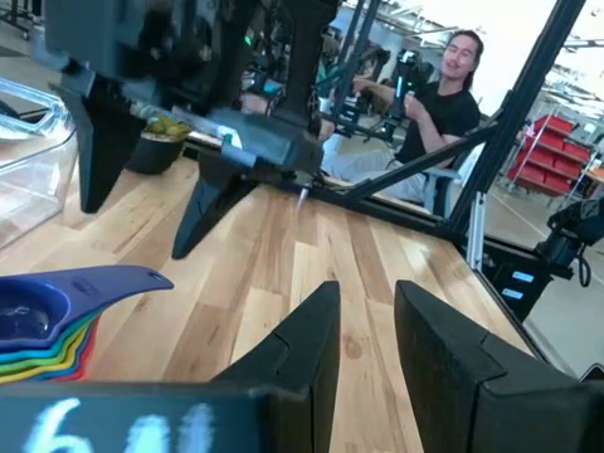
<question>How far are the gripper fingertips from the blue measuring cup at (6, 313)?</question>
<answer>21.6 cm</answer>
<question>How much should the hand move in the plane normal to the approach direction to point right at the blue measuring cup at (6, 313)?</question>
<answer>left by 18.6 cm, down by 6.1 cm</answer>
